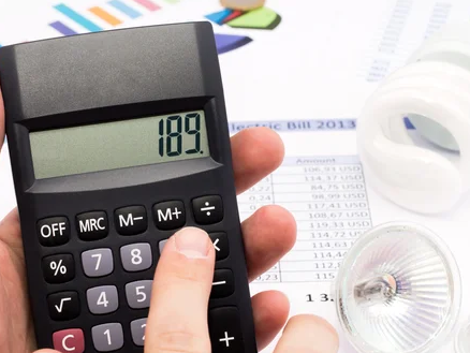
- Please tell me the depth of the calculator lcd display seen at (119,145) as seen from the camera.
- The camera is 41.6 cm from the calculator lcd display seen at (119,145).
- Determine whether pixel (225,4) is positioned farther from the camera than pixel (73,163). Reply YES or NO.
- YES.
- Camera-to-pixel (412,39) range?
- It's roughly 56.0 cm from the lens.
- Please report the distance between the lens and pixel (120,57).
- Somewhere near 41.5 cm.
